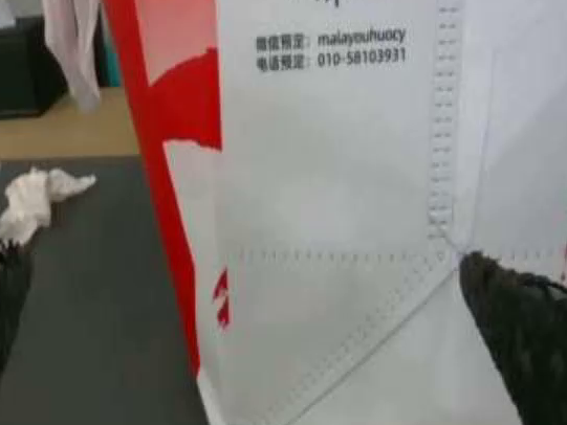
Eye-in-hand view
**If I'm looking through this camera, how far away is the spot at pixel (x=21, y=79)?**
70cm.

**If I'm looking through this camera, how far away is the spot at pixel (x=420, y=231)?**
22cm.

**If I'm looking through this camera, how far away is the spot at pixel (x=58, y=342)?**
33cm.

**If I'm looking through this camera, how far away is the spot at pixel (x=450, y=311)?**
24cm.

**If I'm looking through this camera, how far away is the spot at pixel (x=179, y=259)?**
25cm.

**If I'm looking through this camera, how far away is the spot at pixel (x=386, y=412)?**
25cm.

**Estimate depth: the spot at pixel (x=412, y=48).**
21cm.

